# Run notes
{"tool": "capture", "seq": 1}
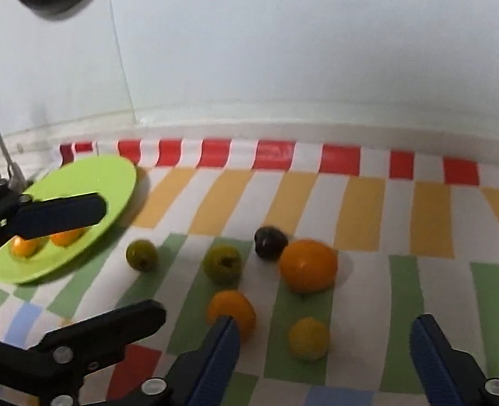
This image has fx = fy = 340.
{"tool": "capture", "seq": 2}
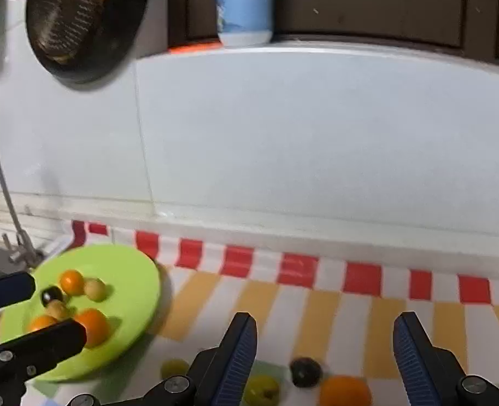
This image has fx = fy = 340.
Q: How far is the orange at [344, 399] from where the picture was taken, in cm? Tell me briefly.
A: Roughly 20.0 cm.
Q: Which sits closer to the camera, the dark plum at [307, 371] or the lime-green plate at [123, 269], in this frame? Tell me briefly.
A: Pretty sure it's the dark plum.
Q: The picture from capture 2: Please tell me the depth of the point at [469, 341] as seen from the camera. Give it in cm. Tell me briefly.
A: It's about 25.2 cm away.
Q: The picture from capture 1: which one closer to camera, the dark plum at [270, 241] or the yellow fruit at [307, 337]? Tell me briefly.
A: The yellow fruit is the nearer one.
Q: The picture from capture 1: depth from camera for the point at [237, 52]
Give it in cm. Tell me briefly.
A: I'd say 34.4 cm.
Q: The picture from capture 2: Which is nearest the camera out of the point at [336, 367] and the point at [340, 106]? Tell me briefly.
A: The point at [336, 367] sits closer.
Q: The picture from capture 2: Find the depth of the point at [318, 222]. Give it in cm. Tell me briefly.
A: About 37.2 cm.
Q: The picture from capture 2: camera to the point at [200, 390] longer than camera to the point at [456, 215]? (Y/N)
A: N.
